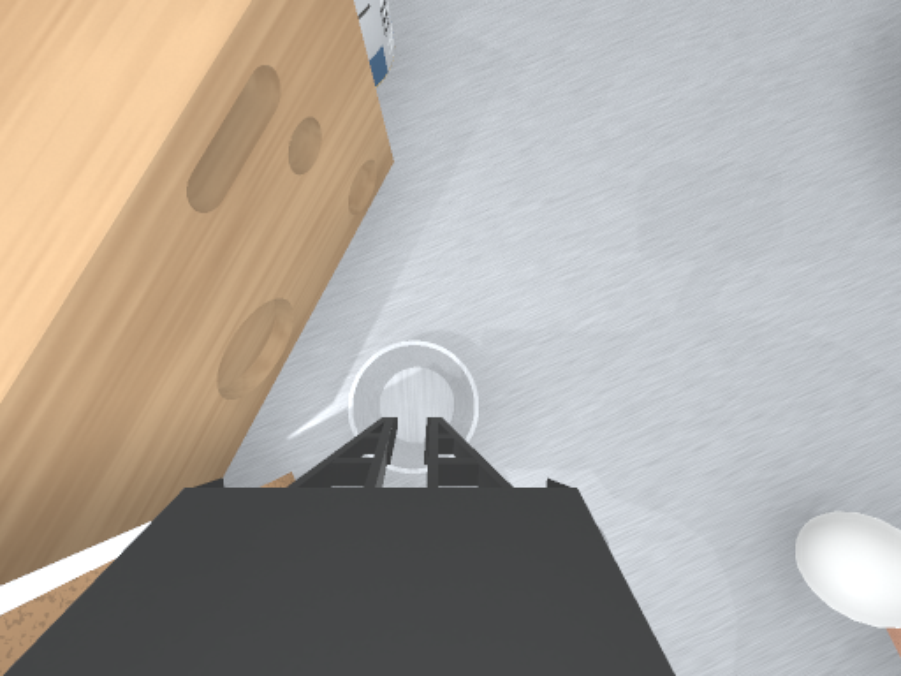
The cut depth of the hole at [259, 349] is 9 mm.
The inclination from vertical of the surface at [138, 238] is 0 degrees.
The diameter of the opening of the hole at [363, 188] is 27 mm.
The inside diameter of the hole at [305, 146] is 19 mm.
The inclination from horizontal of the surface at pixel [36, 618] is 90 degrees.
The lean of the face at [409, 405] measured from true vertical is 90 degrees.
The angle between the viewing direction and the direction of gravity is 8 degrees.
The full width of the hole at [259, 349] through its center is 48 mm.
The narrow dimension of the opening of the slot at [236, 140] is 14 mm.
